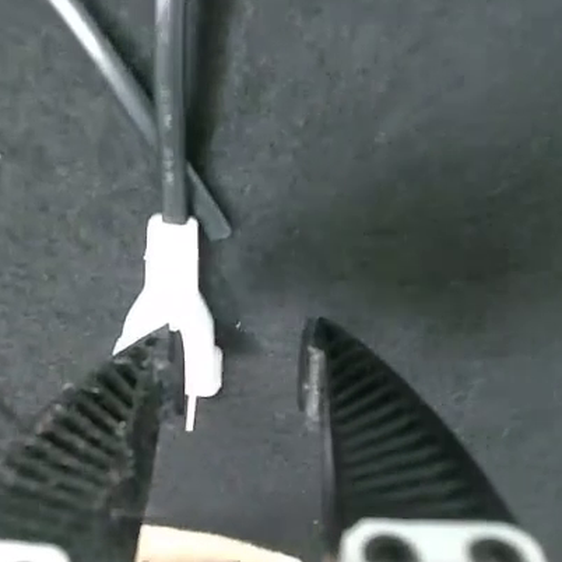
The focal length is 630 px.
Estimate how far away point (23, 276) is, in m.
0.14
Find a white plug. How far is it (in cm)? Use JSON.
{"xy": [171, 299], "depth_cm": 13.0}
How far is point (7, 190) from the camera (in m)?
0.13
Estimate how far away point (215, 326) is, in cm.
14.2
